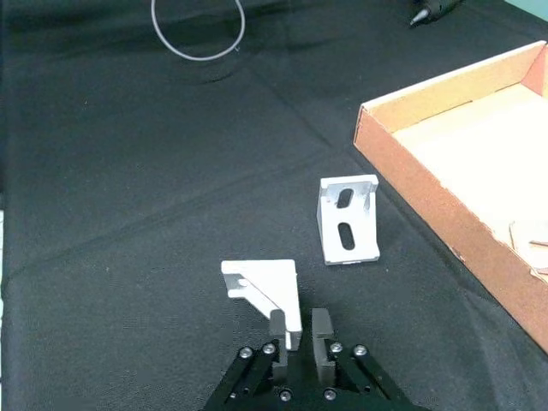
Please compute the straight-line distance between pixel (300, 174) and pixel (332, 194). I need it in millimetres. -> 56 mm
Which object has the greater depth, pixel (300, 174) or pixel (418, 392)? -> pixel (300, 174)
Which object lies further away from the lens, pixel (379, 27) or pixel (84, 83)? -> pixel (379, 27)
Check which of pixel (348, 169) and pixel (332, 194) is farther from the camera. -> pixel (348, 169)
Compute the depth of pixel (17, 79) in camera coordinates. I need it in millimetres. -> 344 mm
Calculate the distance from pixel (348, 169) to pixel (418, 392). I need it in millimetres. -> 157 mm
